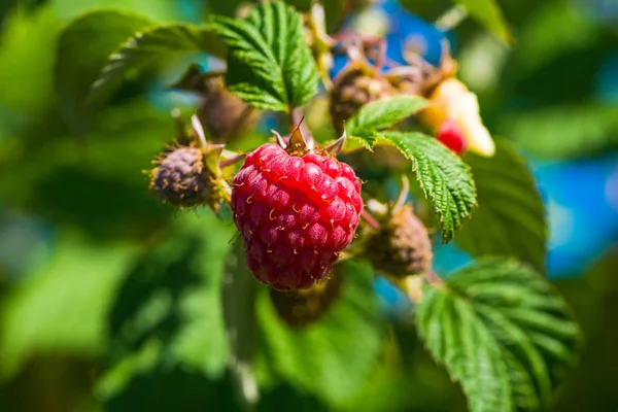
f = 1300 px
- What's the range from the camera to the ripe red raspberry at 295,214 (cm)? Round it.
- 20 centimeters.
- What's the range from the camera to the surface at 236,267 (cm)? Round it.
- 25 centimeters.
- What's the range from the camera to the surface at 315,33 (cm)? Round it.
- 24 centimeters.
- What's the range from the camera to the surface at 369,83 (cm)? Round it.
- 23 centimeters.
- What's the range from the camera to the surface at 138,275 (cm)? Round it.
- 29 centimeters.
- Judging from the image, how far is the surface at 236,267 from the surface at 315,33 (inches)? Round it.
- 2 inches.
